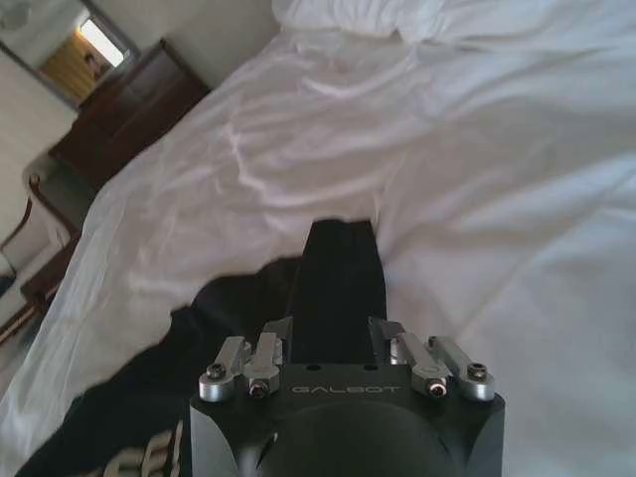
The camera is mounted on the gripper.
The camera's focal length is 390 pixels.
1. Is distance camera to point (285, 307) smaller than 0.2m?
No
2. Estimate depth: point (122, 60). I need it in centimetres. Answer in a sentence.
The distance from the camera to point (122, 60) is 296.4cm.
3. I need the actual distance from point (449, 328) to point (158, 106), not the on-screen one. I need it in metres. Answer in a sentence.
A string stretched from point (449, 328) to point (158, 106) would measure 2.997m.
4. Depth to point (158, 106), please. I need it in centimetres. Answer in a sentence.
Measured from the camera, point (158, 106) is 280.3cm away.
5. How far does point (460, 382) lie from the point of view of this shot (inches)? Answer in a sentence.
From the lens, point (460, 382) is about 4.7in away.
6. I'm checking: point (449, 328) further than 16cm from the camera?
Yes
